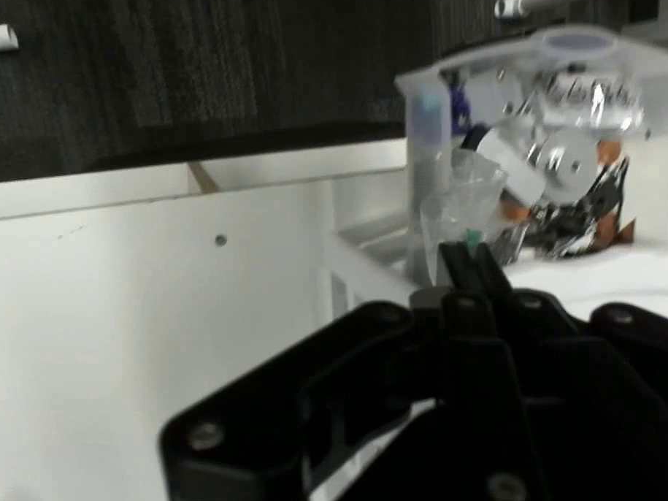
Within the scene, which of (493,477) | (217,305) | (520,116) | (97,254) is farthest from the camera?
(217,305)

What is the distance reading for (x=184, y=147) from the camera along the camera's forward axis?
44.01 inches

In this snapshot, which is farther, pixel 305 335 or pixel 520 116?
pixel 305 335

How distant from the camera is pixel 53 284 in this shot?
1.169ft

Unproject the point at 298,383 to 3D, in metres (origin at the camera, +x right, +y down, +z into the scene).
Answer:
(-0.006, 0.024, 0.097)

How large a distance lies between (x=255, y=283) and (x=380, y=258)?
11.6cm

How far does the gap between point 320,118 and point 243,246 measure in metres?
0.847

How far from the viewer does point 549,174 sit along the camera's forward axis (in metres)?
0.304

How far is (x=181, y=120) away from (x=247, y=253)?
801 mm

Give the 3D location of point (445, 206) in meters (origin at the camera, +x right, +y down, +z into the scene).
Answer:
(0.039, -0.015, 0.185)

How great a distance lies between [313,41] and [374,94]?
0.566 ft

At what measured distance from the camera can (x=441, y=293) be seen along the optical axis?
0.464ft

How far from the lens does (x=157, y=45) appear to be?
1.062 metres

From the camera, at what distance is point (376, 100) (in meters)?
1.207

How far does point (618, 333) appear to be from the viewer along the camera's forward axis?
0.111 meters

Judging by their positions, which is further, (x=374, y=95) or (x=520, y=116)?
(x=374, y=95)

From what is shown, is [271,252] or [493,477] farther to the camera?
[271,252]

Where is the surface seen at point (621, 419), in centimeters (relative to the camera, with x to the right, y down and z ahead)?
(4.3, 2.6, 7.8)

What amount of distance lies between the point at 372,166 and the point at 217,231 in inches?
14.81

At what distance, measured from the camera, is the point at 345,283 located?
1.185 ft

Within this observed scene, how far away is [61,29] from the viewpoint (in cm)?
101.6

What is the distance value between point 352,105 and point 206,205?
0.883 m

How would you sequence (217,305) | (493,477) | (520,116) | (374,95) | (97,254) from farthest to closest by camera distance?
(374,95), (217,305), (97,254), (520,116), (493,477)
